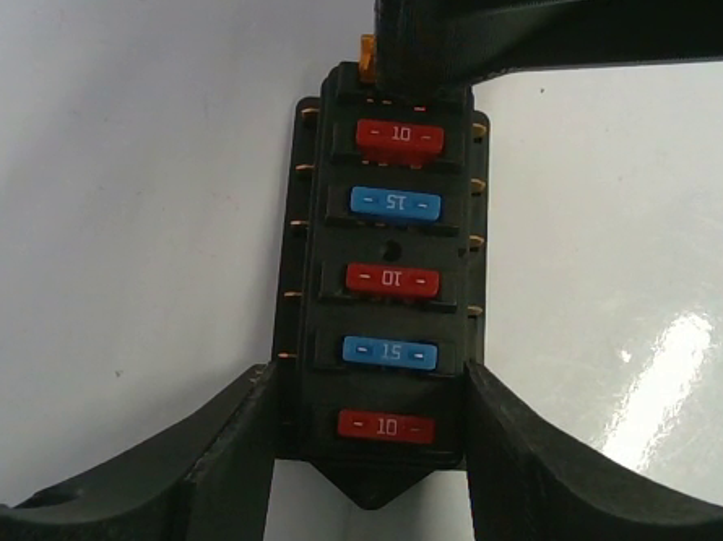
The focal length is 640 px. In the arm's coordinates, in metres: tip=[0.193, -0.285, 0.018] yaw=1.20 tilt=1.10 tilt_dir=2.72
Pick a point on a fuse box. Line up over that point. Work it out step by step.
Fuse box: pixel (387, 280)
Spot straight below the gripper: (343, 373)
Gap right in the image ≈ 0.008 m
Gap up in the image ≈ 0.018 m
Image right, in the arm's axes = (cos(yaw), sin(yaw)) = (cos(1.20), sin(1.20)) = (0.362, 0.932)
Image up, in the arm's axes = (-sin(yaw), cos(yaw)) = (-0.932, 0.362)
Move = gap right * image right + gap up * image up = 0.008 * (0.362, 0.932) + 0.018 * (-0.932, 0.362) = (-0.014, 0.014) m
New position = tip + move = (0.193, -0.285) + (-0.014, 0.014) = (0.179, -0.271) m
Distance to move = sqrt((-0.014)^2 + 0.014^2) = 0.01980 m
Lined up already (within 0.02 m)? 0.01980 < 0.02, so yes
